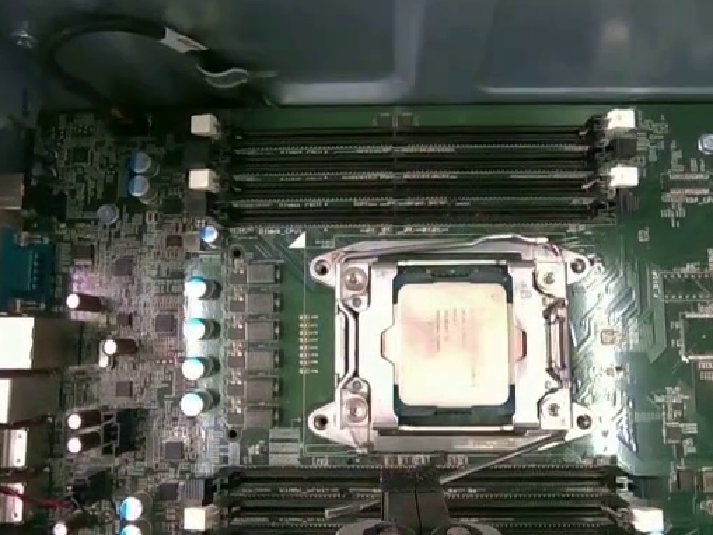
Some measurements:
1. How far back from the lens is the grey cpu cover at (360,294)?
20.0cm
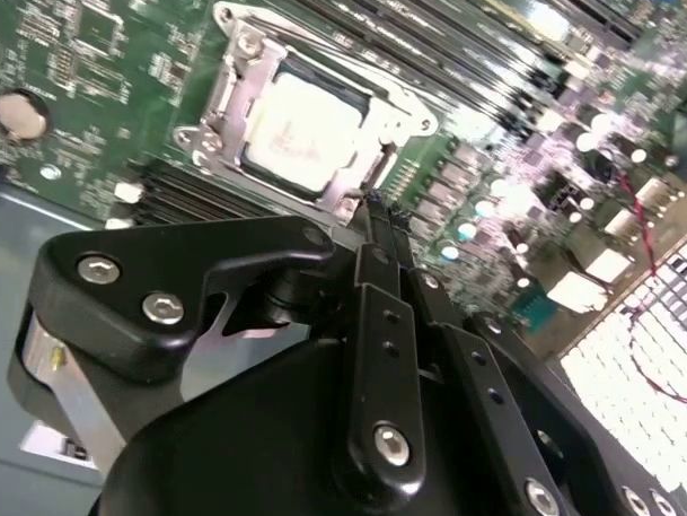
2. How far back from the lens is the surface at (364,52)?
18.2cm
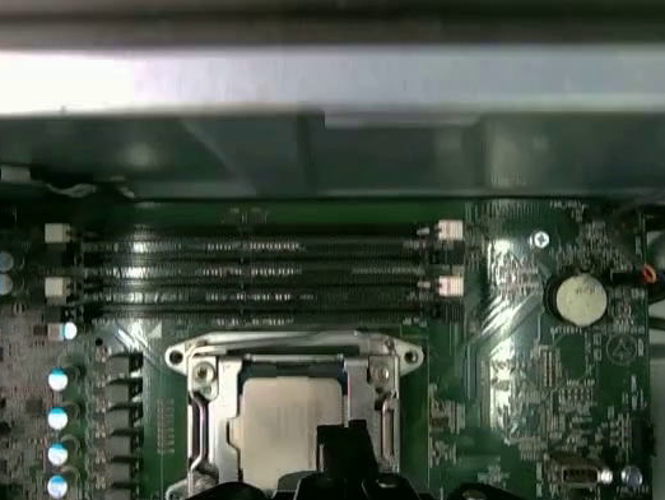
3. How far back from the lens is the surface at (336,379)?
19.6cm
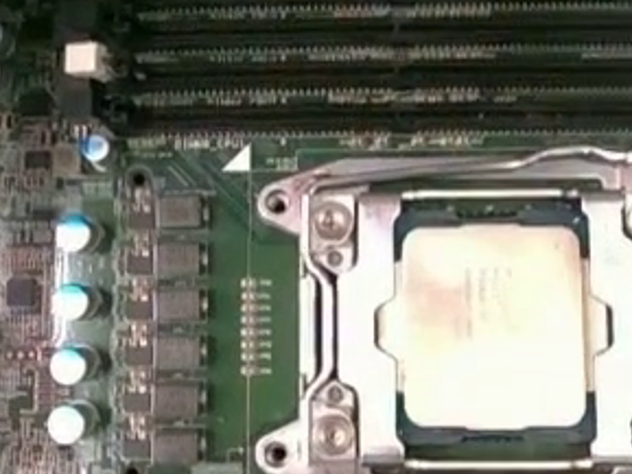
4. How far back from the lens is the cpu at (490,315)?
18.5cm
